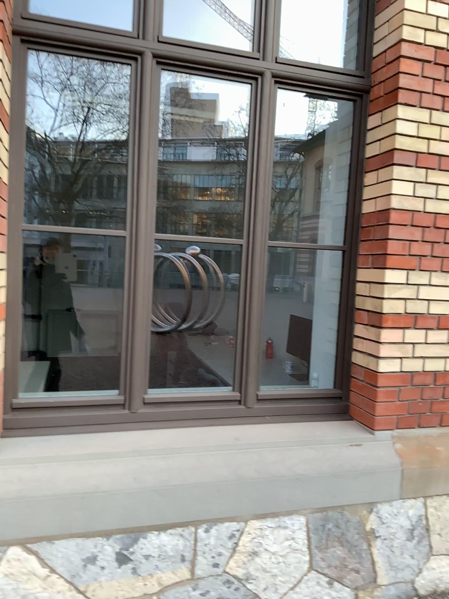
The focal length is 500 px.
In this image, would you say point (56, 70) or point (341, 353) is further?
point (56, 70)

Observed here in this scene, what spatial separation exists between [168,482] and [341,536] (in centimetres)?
90

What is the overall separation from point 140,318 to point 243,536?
1057mm

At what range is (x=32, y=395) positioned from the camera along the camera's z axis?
2.26 m

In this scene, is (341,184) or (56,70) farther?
(56,70)

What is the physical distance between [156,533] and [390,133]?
2.09 meters

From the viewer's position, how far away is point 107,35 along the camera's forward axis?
2145 mm

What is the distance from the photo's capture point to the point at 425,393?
2479 mm

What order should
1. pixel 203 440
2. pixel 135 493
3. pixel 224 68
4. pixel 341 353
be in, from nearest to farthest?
pixel 135 493 < pixel 203 440 < pixel 224 68 < pixel 341 353

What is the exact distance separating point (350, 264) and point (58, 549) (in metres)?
1.84

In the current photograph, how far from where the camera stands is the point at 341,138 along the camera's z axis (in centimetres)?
288

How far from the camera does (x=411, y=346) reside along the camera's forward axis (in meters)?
2.44

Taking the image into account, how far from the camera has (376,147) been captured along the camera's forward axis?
2.40 m

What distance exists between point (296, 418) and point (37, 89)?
109 inches

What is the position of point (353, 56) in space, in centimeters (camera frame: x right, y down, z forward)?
(70, -129, 270)

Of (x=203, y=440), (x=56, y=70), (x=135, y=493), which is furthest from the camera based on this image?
(x=56, y=70)

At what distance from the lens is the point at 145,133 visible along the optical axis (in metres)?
2.22

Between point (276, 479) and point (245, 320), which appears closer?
point (276, 479)

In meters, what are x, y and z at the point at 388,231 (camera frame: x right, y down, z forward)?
(0.80, -0.30, 2.43)

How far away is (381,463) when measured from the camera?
2.35 meters

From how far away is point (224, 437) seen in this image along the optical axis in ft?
7.29

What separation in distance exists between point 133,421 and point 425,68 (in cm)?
214

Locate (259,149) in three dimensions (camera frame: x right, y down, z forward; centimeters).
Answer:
(18, -70, 242)
